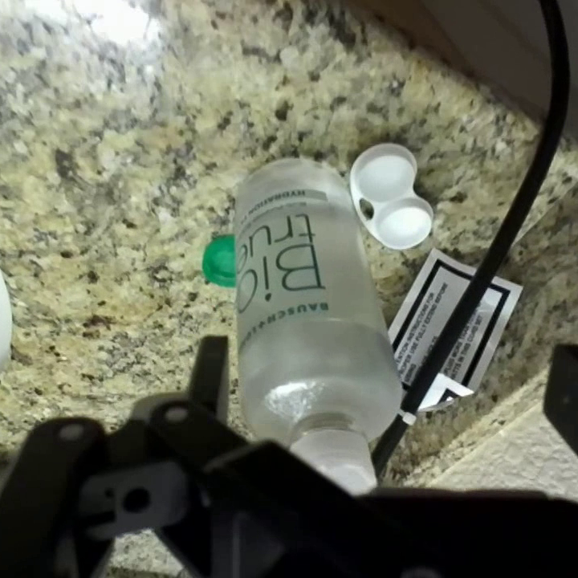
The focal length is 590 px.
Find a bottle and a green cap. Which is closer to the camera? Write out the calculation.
Bottle: at (318, 374), depth ≈ 19.7 cm
Green cap: at (217, 258), depth ≈ 32.7 cm
Compare the depths: 19.7 < 32.7
Closer: bottle
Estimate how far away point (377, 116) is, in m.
0.271
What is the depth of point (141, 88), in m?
0.259
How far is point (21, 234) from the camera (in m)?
0.312
